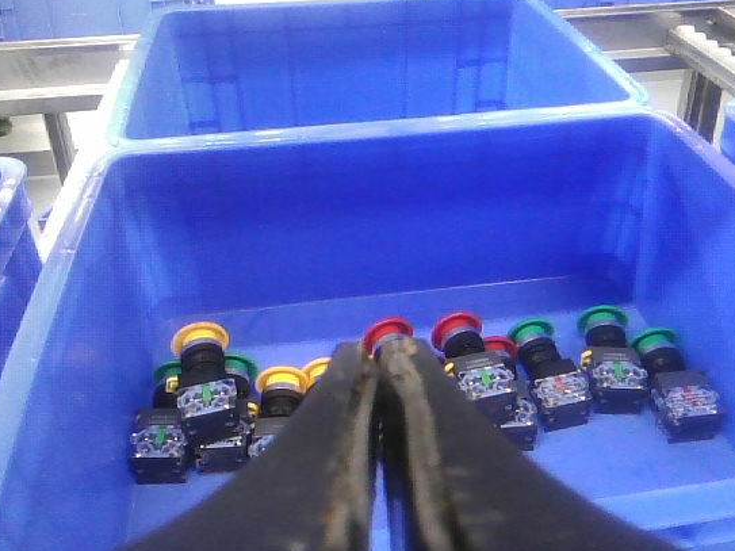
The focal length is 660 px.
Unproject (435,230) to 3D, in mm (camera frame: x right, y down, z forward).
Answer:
(56, -37, 542)

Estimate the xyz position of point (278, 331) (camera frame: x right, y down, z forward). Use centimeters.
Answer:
(-7.3, 4.5, 55.1)

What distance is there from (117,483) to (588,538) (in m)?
0.40

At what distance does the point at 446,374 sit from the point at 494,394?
0.33 m

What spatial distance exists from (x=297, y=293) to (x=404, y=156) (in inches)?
6.05

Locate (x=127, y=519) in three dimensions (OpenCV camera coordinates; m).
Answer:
(-0.147, 0.149, 0.425)

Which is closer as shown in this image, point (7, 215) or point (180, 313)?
point (7, 215)

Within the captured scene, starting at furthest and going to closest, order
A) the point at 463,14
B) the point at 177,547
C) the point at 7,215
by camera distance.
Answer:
1. the point at 463,14
2. the point at 7,215
3. the point at 177,547

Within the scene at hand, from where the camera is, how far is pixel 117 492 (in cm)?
41.0

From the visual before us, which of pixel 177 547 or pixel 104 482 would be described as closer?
pixel 177 547

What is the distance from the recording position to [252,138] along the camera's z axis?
18.92 inches

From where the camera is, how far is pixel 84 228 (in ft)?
1.32

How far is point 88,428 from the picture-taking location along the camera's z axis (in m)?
0.37

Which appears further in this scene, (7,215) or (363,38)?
(363,38)

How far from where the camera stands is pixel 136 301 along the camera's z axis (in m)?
0.49

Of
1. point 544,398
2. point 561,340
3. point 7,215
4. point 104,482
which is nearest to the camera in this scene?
point 104,482

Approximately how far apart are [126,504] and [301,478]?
0.40 meters

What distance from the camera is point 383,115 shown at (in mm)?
817

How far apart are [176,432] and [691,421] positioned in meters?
0.34

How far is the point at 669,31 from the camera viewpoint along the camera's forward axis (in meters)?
1.16

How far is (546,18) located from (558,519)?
695 mm

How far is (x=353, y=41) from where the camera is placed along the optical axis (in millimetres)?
760

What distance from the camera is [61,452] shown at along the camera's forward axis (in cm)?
33.4
